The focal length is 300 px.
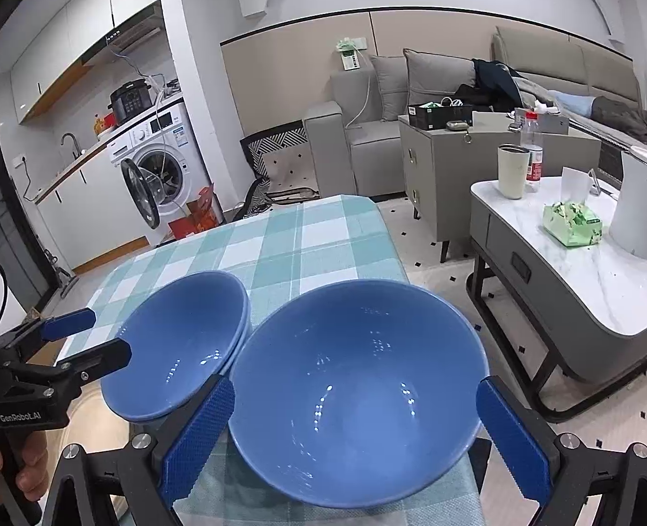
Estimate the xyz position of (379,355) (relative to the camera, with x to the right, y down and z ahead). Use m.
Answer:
(0.046, 0.076, 0.233)

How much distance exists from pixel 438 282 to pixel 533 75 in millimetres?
1926

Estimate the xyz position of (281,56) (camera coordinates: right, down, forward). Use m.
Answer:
(-0.330, -1.442, 1.677)

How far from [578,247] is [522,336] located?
1.186ft

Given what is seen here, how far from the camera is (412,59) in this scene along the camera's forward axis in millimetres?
1277

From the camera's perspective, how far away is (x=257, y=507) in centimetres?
17.3

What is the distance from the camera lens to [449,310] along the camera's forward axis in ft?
0.614

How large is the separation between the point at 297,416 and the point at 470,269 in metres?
0.956

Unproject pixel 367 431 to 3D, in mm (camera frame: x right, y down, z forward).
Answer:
(32, 128, 197)

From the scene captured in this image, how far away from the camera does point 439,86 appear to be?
4.383ft

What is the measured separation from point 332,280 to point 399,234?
0.941 metres

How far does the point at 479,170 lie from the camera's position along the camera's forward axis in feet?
2.551

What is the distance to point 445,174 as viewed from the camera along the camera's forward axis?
2.635 feet

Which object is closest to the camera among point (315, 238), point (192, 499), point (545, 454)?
point (545, 454)

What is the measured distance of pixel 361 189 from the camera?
1493 mm

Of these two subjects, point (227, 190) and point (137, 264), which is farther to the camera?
point (227, 190)

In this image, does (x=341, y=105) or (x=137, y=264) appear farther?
(x=341, y=105)

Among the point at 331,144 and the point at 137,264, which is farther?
the point at 331,144

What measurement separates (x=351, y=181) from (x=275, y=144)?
2.963 feet

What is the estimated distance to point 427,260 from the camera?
106.9 centimetres

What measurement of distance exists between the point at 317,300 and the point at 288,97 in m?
2.042

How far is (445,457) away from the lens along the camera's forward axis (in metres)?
0.120

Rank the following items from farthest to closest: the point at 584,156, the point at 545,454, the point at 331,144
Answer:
1. the point at 331,144
2. the point at 584,156
3. the point at 545,454
